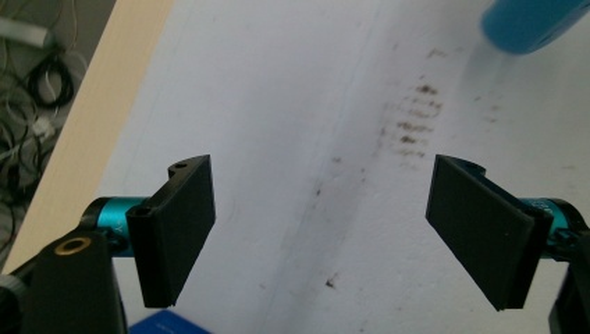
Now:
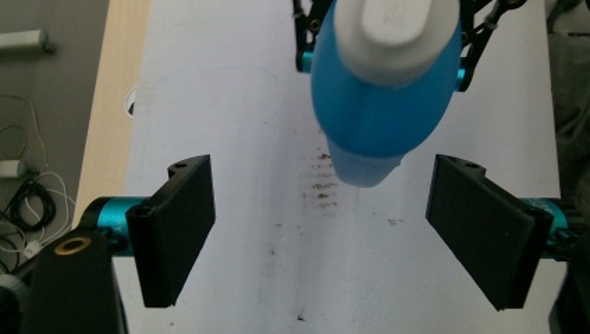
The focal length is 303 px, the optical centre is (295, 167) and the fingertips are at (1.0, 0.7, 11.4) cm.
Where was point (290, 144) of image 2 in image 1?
[384, 60]
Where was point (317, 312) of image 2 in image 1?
[354, 283]
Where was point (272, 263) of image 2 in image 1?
[313, 205]
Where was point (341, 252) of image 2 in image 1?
[410, 219]
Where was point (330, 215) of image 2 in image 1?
[410, 167]
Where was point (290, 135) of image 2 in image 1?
[387, 49]
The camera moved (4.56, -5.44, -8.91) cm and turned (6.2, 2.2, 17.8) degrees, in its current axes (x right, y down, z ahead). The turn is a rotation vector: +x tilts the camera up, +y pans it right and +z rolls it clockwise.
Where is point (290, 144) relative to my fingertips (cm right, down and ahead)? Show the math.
Same point in image 1: (384, 60)
Lens distortion: small
Without the rotation = (384, 60) rotated by (-6.2, -2.2, -17.8) degrees = (338, 77)
Disparity in y = 77 − 144 = -67 px
Pixels from centre = 77 − 167 = -90 px
Depth = (focal length × move down − pixels from centre × move ahead) / disparity = (303 × (-5.44) − (-90) × (-8.91)) / (-67) = (-1648.32 − 801.9) / (-67) = -2450.22 / (-67) = 36.6 cm
Right of the camera = (x − centre x) × depth / focal length = (290 − 295) × 36.6 / 303 = -0.6 cm
Down from the camera = (y − centre y) × depth / focal length = (144 − 167) × 36.6 / 303 = -2.8 cm
From the fingertips = (right, down, depth) − fingertips = (-0.6, -2.8, 36.6) − (1.0, 0.7, 11.4) = (-1.6, -3.5, 25.2) cm
Would closing now pinch that exact spot? no
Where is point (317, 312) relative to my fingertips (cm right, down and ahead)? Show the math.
Same point in image 1: (354, 283)
Lens distortion: small
Without the rotation = (354, 283) rotated by (-6.2, -2.2, -17.8) degrees = (383, 297)
Disparity in x = 383 − 317 = 66 px
Pixels from centre = 383 − 295 = 88 px
Depth = (focal length × move right − pixels from centre × move ahead) / disparity = (303 × 4.56 − 88 × (-8.91)) / 66 = (1381.68 − (-784.08)) / 66 = 2165.76 / 66 = 32.8 cm
Right of the camera ≈ 2.5 cm
Down from the camera ≈ 15.8 cm
From the fingertips = (right, down, depth) − fingertips = (2.5, 15.8, 32.8) − (1.0, 0.7, 11.4) = (1.5, 15.1, 21.4) cm
Would closing now pinch that exact spot? no
